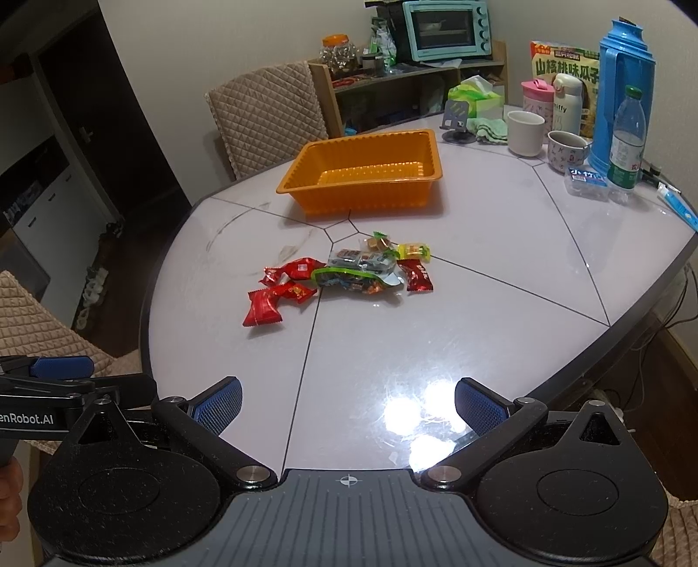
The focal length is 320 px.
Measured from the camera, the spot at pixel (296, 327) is 16.3 inches away.
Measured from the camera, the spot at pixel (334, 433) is 12.5 inches away.
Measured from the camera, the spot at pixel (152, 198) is 104.5 inches away.
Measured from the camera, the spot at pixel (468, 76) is 46.7 inches away.
